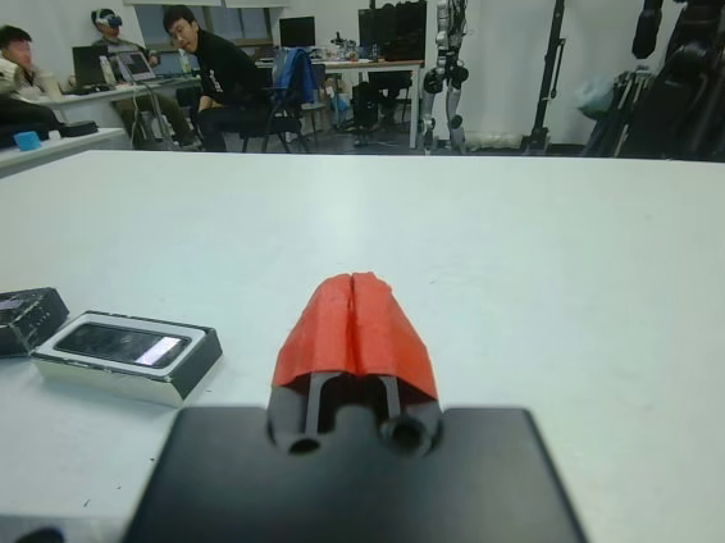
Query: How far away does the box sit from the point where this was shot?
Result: 21.7 cm.
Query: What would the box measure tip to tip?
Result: 10.7 cm.
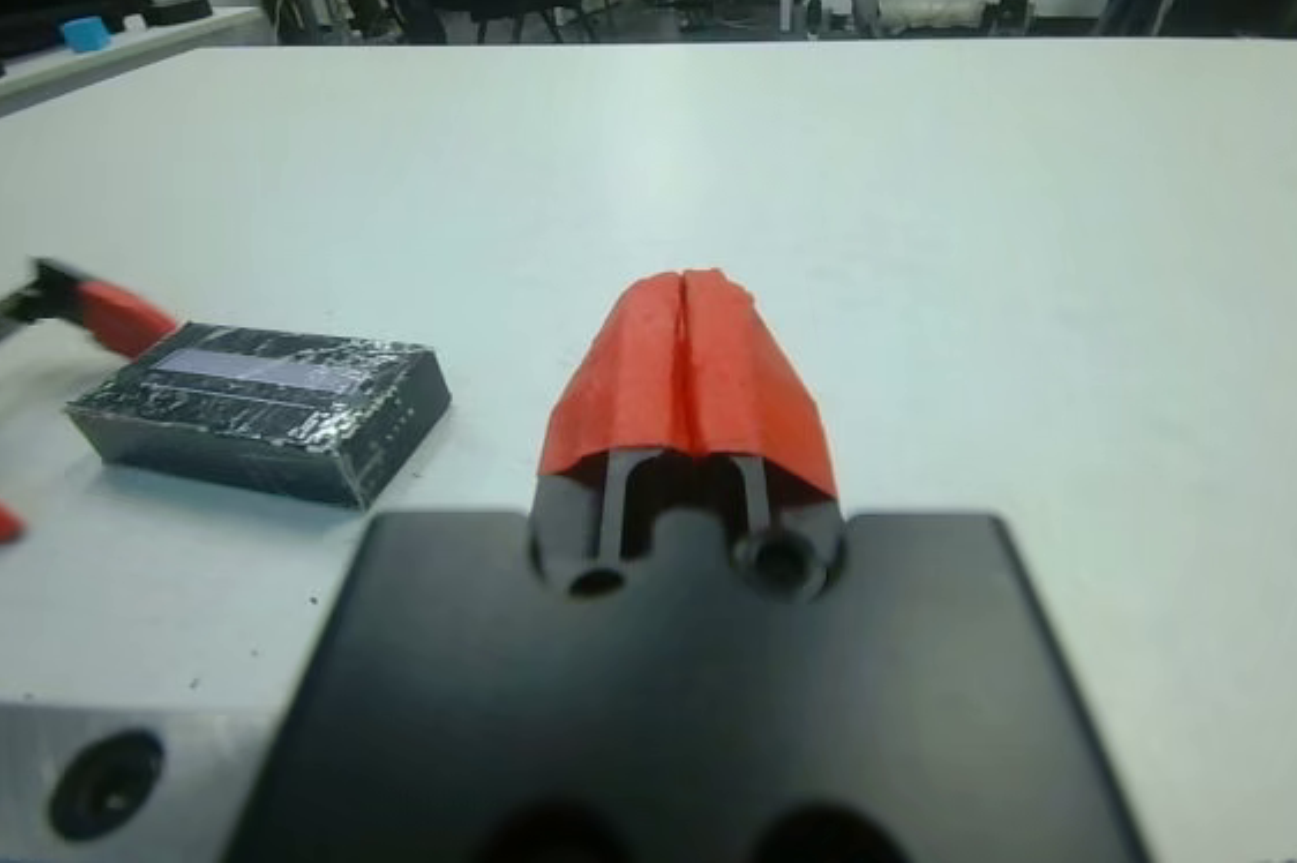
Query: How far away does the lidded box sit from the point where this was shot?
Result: 22.8 cm.
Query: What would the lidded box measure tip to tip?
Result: 12.2 cm.
